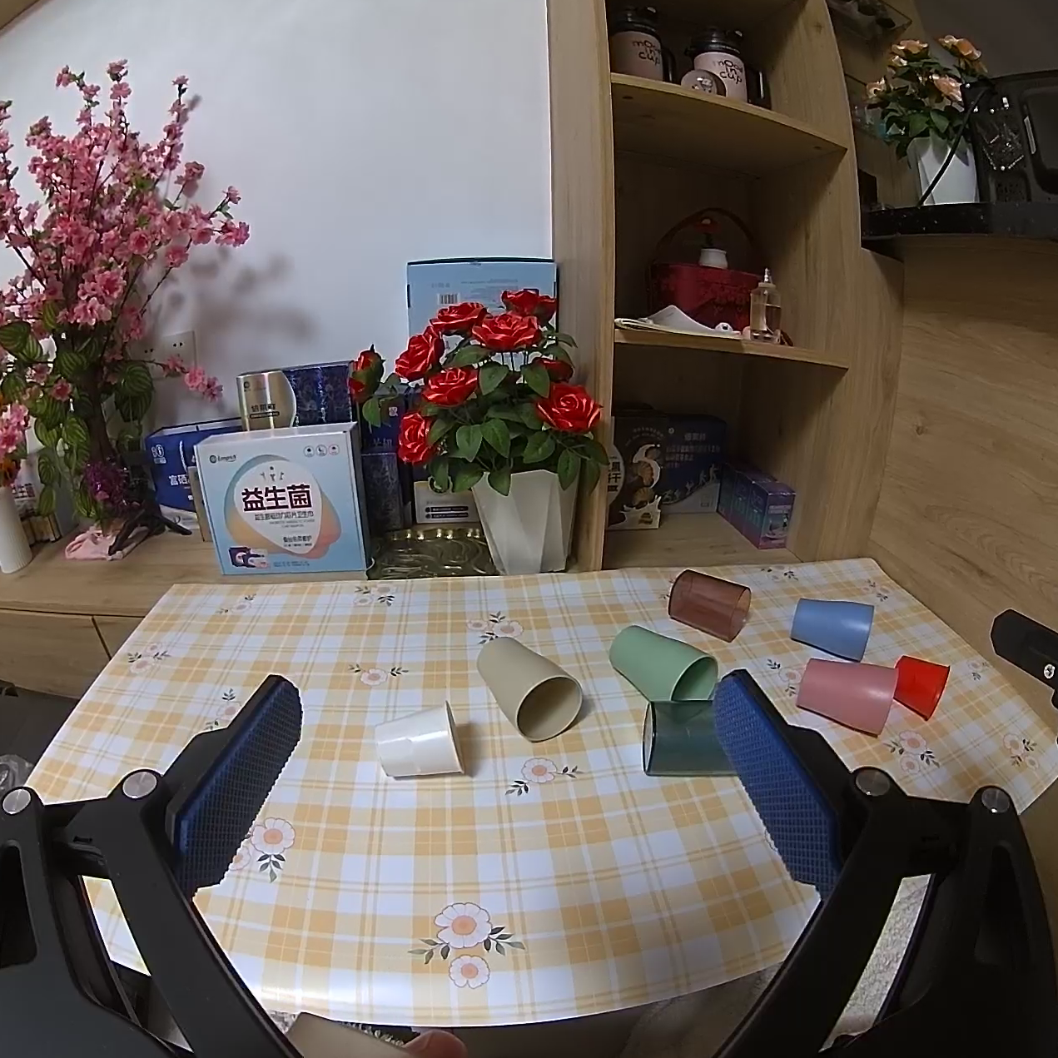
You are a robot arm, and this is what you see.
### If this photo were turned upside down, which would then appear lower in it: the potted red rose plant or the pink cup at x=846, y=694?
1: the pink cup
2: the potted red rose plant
2: the potted red rose plant

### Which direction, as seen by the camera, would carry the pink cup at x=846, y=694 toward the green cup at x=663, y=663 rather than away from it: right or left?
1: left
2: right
1: left

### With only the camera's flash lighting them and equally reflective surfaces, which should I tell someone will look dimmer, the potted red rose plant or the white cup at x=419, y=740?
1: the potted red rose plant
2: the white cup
1: the potted red rose plant

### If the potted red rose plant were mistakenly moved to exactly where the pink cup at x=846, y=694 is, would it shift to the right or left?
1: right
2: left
1: right

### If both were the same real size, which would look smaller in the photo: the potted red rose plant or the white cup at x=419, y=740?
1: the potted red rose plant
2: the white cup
1: the potted red rose plant

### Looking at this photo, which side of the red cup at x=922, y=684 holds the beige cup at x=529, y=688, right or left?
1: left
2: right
1: left

